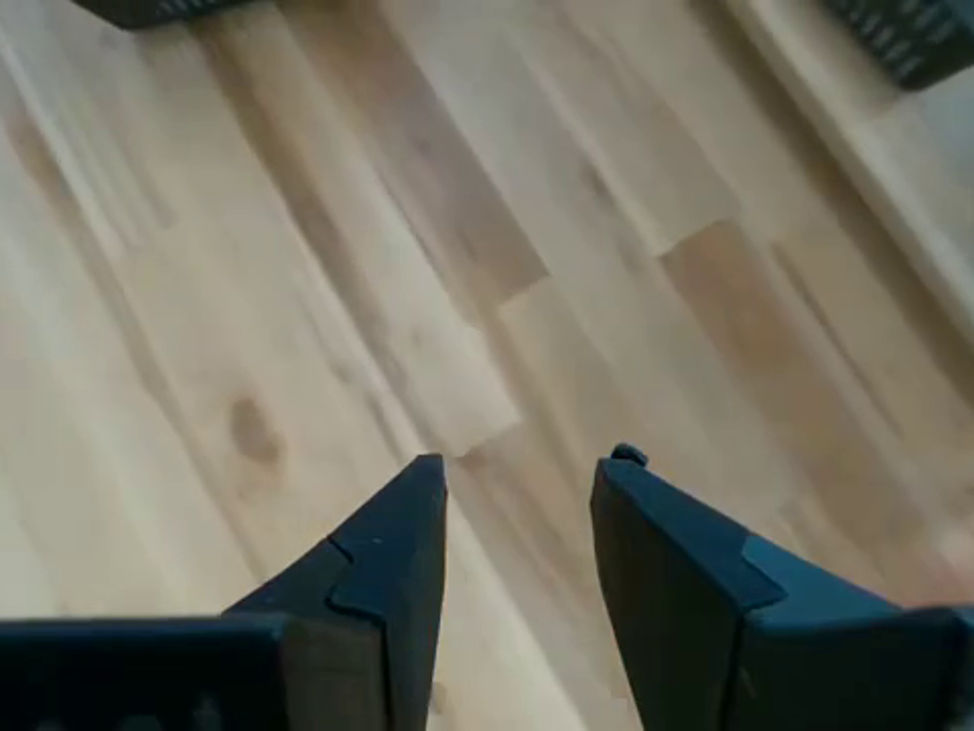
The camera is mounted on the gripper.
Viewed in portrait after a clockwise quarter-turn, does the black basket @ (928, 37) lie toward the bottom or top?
Bottom
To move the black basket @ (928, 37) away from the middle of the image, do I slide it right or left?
Right
